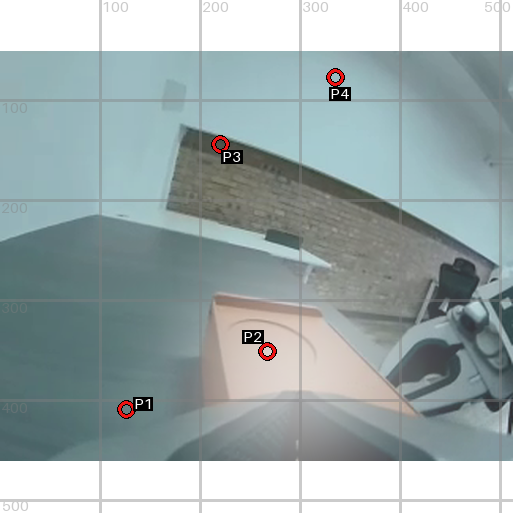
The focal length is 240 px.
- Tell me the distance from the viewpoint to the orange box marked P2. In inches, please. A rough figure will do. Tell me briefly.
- I'd say 7 inches.
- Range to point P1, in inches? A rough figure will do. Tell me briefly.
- Looks like 7 inches.
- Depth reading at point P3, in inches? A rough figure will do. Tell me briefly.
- 69 inches, roughly.
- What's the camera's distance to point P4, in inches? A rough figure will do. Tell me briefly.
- Roughly 65 inches from the viewpoint.
